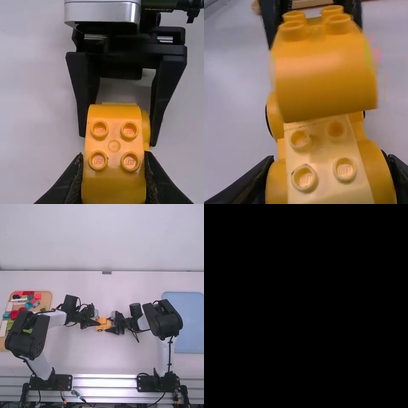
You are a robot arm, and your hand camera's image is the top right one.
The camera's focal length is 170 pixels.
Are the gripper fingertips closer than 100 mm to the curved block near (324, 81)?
yep
